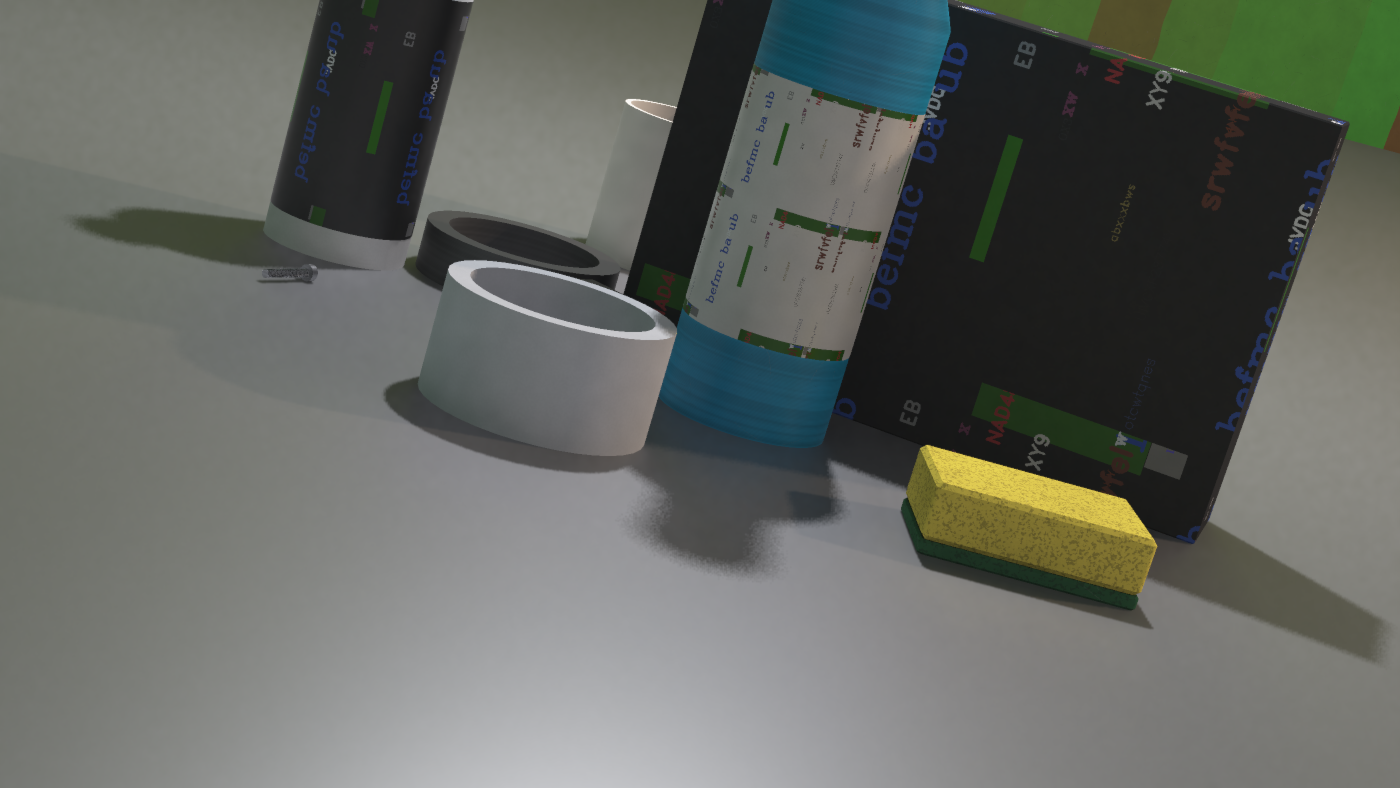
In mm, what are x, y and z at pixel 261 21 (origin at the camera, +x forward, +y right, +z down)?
(1807, -342, -291)

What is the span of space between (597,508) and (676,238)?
0.286m

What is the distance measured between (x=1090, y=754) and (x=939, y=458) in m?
0.215

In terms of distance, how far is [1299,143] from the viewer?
992 mm

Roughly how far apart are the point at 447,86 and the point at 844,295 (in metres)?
0.234

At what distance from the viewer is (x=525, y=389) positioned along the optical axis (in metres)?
0.877

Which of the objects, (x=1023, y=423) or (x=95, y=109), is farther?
(x=95, y=109)

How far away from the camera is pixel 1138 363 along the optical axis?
1.027 metres

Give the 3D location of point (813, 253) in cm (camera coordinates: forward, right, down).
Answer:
(96.5, 4.7, -5.9)

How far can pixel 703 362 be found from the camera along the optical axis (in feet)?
3.231

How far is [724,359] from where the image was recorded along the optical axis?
3.213 feet

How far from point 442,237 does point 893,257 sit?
0.706 ft

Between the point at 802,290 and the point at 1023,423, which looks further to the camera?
the point at 1023,423

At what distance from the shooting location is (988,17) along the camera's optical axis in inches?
40.45

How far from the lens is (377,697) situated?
2.001 ft

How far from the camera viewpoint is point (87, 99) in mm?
1294

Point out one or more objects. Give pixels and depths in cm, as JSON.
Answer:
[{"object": "bolt", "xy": [304, 273], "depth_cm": 102.5}]

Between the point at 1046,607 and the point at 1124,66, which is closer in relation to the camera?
the point at 1046,607
